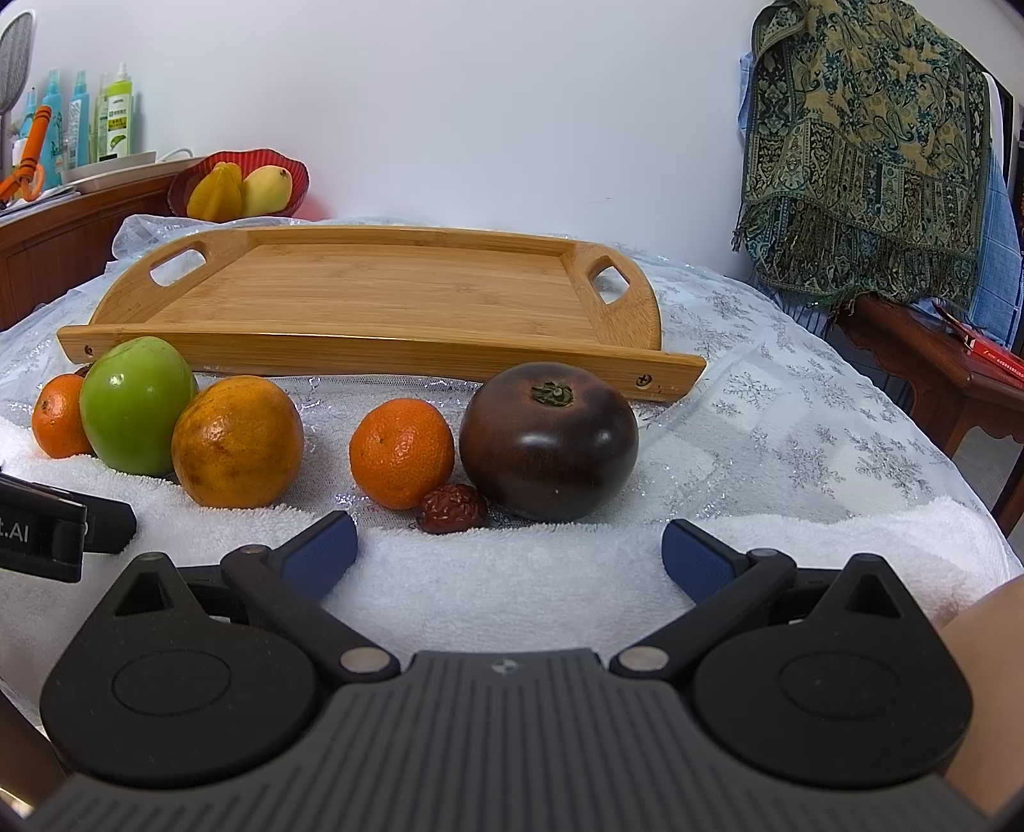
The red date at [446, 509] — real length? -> 2.4 cm
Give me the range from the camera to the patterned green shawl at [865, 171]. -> 54.0 cm
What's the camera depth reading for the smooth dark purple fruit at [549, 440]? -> 15.0 cm
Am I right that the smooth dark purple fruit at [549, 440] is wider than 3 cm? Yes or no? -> yes
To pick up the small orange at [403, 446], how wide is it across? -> 3.8 cm
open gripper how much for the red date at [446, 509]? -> 1.6 cm
